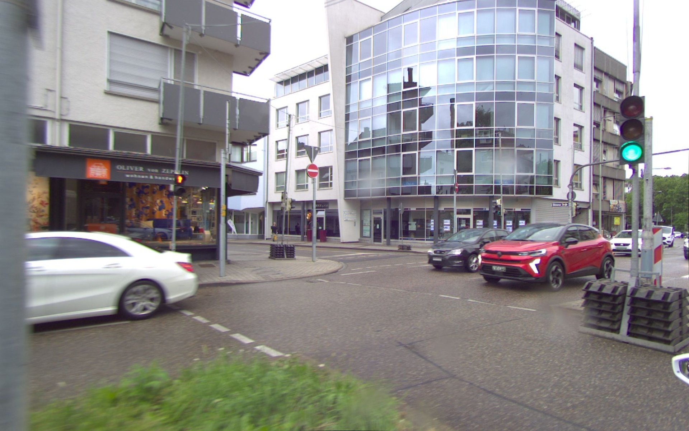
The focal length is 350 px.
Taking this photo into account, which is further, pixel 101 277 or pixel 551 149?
pixel 551 149

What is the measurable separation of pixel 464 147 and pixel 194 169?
18603mm

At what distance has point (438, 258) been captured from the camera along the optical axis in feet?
40.2

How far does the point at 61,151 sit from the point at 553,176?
28628 mm

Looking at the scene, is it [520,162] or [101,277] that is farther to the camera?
[520,162]

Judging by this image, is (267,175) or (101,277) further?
(267,175)

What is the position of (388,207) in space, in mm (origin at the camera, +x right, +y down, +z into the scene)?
(3743, -900, 31813)

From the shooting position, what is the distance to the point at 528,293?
7.49 meters

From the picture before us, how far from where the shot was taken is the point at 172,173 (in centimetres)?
967

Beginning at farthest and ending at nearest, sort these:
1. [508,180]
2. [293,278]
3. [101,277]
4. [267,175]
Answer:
[267,175] → [508,180] → [293,278] → [101,277]

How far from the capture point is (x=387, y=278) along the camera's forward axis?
9932 mm

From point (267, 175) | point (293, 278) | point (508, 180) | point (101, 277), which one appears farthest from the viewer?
point (267, 175)

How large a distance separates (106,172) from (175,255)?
4.86 metres

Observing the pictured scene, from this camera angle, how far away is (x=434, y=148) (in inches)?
967

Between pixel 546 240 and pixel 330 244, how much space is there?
19360mm

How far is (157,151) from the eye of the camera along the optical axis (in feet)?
38.7

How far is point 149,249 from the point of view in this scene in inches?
231

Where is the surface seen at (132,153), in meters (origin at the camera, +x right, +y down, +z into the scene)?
(-5.75, -1.67, 9.45)

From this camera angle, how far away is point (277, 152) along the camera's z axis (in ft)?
113

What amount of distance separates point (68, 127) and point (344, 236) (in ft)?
67.9

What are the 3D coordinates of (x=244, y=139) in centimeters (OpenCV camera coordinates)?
(-418, -307, 1437)

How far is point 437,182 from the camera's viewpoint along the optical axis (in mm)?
24414

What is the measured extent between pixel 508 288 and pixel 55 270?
8570mm
